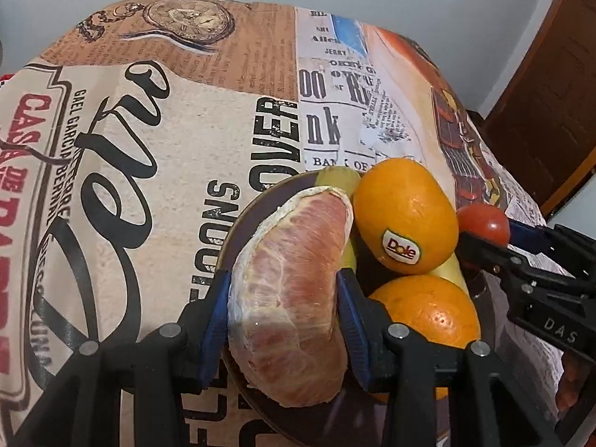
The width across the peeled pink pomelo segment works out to 1.6 inches.
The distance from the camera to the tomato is 6.1 inches.
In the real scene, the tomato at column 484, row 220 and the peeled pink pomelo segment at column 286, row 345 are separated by 6.0 inches, point to point.
